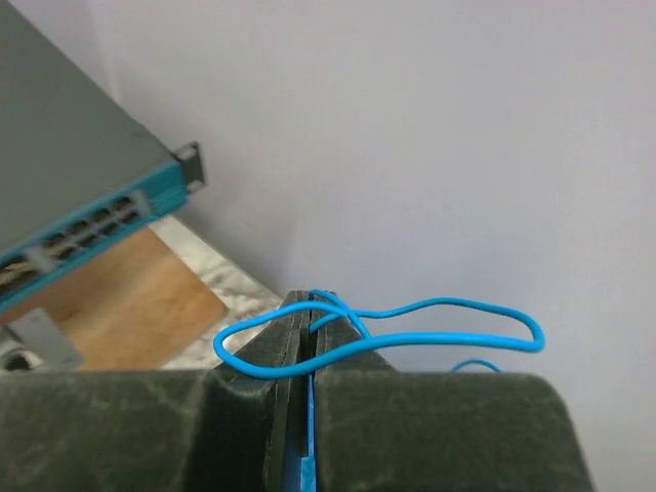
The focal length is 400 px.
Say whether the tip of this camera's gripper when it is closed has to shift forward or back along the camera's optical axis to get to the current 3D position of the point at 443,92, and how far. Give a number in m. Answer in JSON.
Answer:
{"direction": "forward", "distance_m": 0.133}

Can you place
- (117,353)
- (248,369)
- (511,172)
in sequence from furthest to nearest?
(117,353)
(511,172)
(248,369)

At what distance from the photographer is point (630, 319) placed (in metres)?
0.299

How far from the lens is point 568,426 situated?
0.031 metres

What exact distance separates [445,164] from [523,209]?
2.64 inches

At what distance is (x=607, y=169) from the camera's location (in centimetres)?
25.0

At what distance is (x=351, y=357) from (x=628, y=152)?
246 mm

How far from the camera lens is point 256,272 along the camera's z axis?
0.632 m

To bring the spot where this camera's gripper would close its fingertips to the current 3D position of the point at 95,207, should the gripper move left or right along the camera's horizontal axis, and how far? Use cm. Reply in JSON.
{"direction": "left", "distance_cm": 13.1}

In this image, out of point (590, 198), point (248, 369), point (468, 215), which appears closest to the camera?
point (248, 369)

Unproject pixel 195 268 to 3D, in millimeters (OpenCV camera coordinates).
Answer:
(-197, 29, 585)

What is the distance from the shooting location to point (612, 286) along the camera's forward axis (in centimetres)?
29.3

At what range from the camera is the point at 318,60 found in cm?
32.6

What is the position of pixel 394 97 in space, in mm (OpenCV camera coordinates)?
(48, -114, 306)

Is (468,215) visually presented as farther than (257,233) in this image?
No

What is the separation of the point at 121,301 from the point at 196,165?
0.335 metres

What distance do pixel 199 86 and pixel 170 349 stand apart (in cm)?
31.6

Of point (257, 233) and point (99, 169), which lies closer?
point (99, 169)

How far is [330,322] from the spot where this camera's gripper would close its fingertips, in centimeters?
4.2

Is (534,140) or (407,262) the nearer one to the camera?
(534,140)

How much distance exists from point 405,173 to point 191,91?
0.273 metres

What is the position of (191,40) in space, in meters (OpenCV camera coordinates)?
(-0.140, -0.209, 0.401)

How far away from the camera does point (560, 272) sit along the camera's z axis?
1.020 ft

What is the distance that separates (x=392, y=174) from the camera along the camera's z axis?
35.2cm

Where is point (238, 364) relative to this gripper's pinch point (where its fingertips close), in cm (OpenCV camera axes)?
(-1.2, 0.3, -7.0)

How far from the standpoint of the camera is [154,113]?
1.740ft

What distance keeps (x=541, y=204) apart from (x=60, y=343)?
1.748 feet
